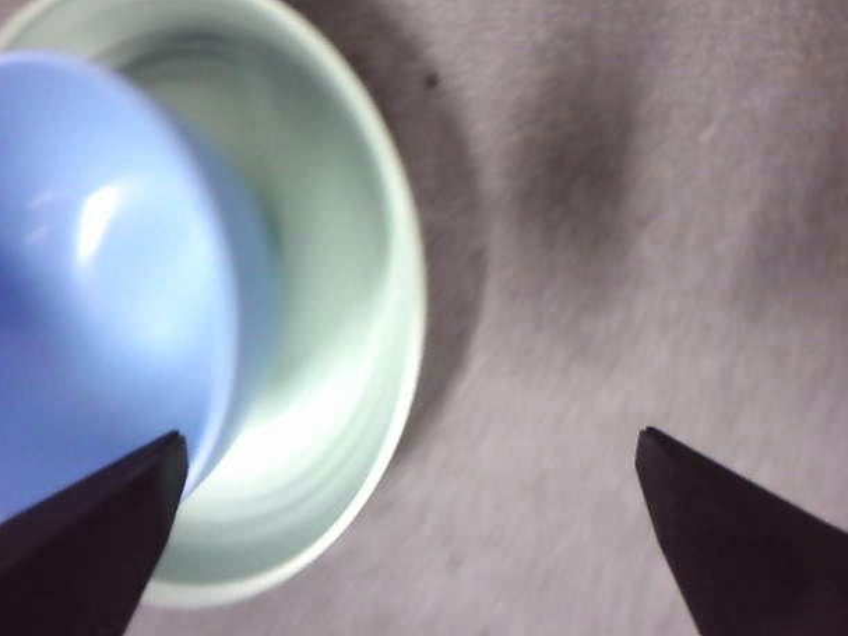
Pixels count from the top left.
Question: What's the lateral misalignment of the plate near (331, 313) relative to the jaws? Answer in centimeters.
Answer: left 2.7 cm

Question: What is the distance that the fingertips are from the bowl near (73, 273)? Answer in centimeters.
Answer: ~17.6 cm

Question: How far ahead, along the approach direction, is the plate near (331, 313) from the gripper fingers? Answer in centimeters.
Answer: ~8.8 cm

